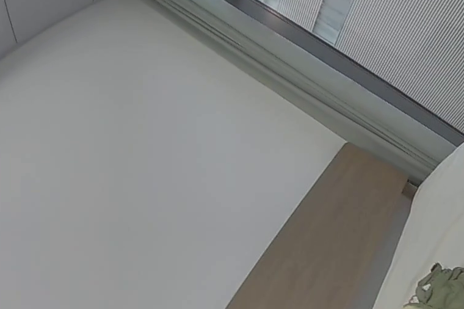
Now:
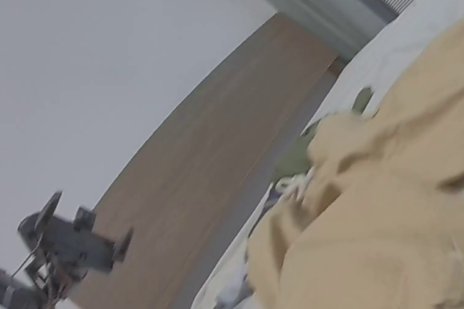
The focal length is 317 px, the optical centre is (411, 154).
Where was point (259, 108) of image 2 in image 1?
[346, 241]
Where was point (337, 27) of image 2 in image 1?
[405, 150]
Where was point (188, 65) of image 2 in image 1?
[271, 204]
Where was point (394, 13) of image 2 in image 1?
[455, 129]
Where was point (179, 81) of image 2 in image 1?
[265, 221]
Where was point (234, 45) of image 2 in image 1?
[311, 179]
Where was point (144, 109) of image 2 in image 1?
[234, 252]
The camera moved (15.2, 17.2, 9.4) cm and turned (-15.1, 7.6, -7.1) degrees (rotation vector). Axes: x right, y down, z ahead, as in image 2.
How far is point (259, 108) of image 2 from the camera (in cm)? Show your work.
Same point in image 1: (346, 241)
Lens distortion: too large to triangulate
Estimated depth: about 125.8 cm
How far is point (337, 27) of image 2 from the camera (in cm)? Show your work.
Same point in image 1: (405, 150)
Lens distortion: too large to triangulate
Estimated depth: about 153.2 cm
